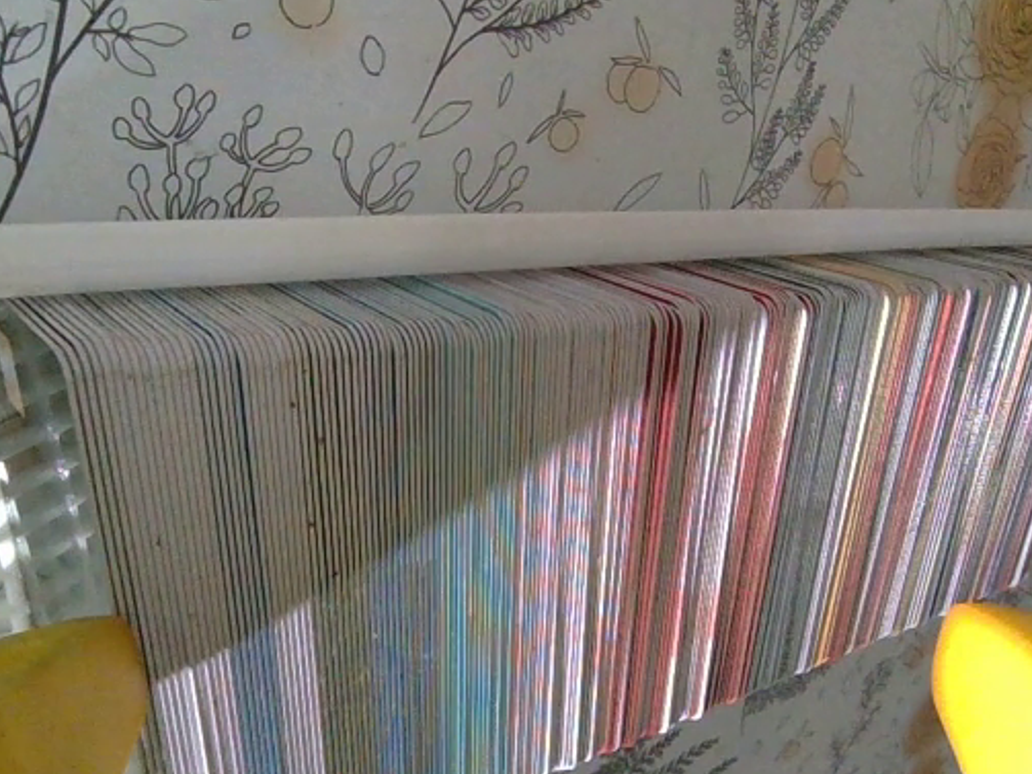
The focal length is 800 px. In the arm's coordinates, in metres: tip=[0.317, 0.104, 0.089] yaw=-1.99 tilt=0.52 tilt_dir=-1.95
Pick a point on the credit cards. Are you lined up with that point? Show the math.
Credit cards: at (585, 510)
Where the gripper would land: (463, 554)
Gap right in the image ≈ 0.020 m
Gap up in the image ≈ 0.000 m
Image right, in the arm's axes = (cos(yaw), sin(yaw)) = (cos(-1.99), sin(-1.99)) = (-0.407, -0.913)
Image up, in the arm's axes = (-sin(yaw), cos(yaw)) = (0.913, -0.407)
Move = gap right * image right + gap up * image up = 0.020 * (-0.407, -0.913) + 0.000 * (0.913, -0.407) = (-0.008, -0.018) m
Target = tip + move = (0.317, 0.104) + (-0.008, -0.018) = (0.309, 0.086) m
Length of the move = sqrt((-0.008)^2 + (-0.018)^2) = 0.01970 m
Lined up (within 0.02 m)? 0.01970 < 0.02, so yes
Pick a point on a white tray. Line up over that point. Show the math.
White tray: at (485, 245)
Where the gripper would land: (463, 554)
Gap right in the image ≈ 0.014 m
Gap up in the image ≈ 0.038 m
Image right, in the arm's axes = (cos(yaw), sin(yaw)) = (cos(-1.99), sin(-1.99)) = (-0.407, -0.913)
Image up, in the arm's axes = (-sin(yaw), cos(yaw)) = (0.913, -0.407)
Move = gap right * image right + gap up * image up = 0.014 * (-0.407, -0.913) + 0.038 * (0.913, -0.407) = (0.029, -0.028) m
Target = tip + move = (0.317, 0.104) + (0.029, -0.028) = (0.346, 0.076) m
Length of the move = sqrt(0.029^2 + (-0.028)^2) = 0.040 m
Lined up already (within 0.02 m)? 0.040 >= 0.02, so no
